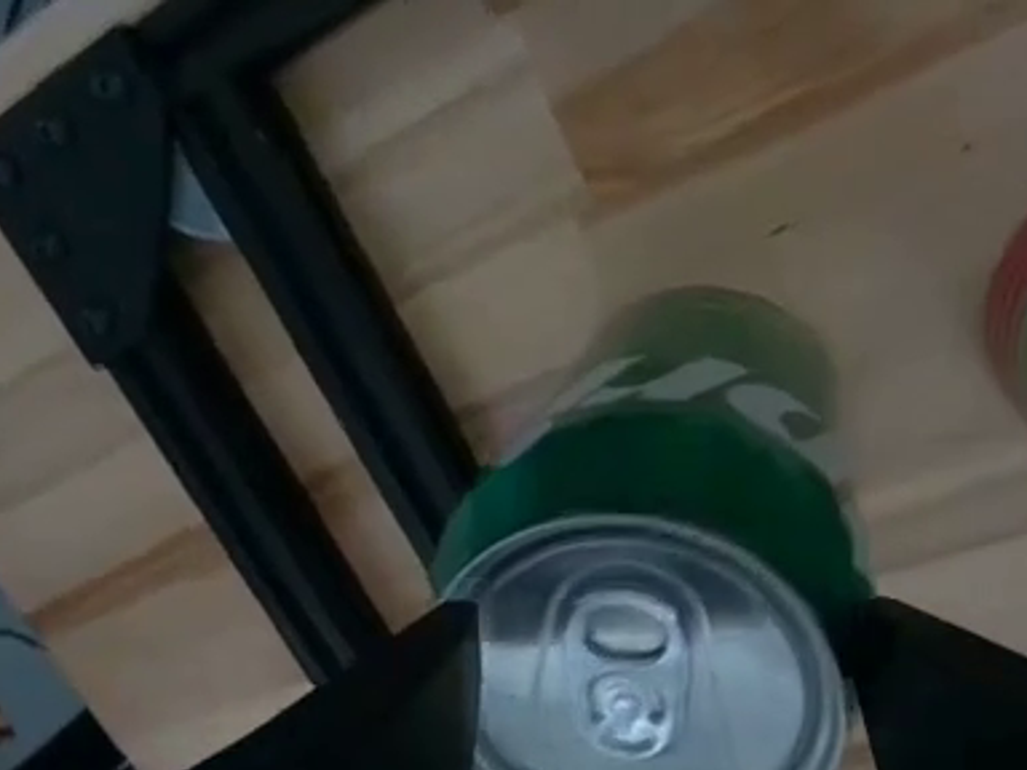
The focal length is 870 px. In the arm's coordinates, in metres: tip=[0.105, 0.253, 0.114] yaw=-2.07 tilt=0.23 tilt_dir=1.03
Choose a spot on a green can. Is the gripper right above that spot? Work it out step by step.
Green can: at (653, 643)
Going straight down, the gripper lands at: (661, 640)
Error right in the picture ≈ -0.001 m
Error up in the picture ≈ 0.000 m
Picture right, in the arm's axes = (cos(yaw), sin(yaw)) = (cos(-2.07), sin(-2.07)) = (-0.479, -0.878)
Picture up, in the arm's axes = (-sin(yaw), cos(yaw)) = (0.878, -0.479)
Move = error right · picture right + error up · picture up = -0.001 · (-0.479, -0.878) + 0.000 · (0.878, -0.479) = (0.000, 0.001) m
Goal = tip + move = (0.105, 0.253) + (0.000, 0.001) = (0.105, 0.254) m
Length of the move = √(0.000² + 0.001²) = 0.001 m
Lined up (within 0.02 m)? 0.001 < 0.02, so yes
